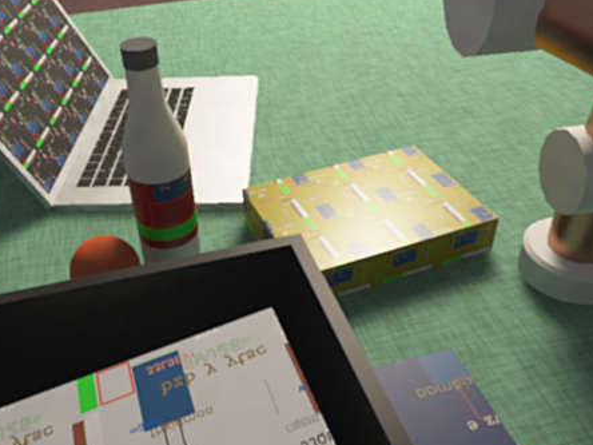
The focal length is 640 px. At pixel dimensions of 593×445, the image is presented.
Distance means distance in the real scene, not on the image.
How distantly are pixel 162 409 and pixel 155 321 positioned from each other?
0.493 feet

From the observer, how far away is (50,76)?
81.6 cm

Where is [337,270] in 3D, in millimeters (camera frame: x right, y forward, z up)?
(37, 588, -44)

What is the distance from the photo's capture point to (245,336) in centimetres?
37.5

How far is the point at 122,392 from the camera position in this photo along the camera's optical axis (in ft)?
1.172

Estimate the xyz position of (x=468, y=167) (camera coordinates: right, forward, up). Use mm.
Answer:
(207, 793, 66)

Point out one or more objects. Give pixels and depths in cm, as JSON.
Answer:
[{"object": "laptop", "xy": [75, 102], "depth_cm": 84.9}, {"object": "bottle", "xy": [156, 161], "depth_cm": 54.9}]

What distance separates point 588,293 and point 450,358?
8.31 inches

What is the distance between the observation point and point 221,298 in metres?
0.496

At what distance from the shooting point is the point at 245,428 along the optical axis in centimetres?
32.9

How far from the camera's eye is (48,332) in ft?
1.516

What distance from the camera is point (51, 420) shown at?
35.0 cm

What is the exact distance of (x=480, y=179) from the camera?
77.1 centimetres
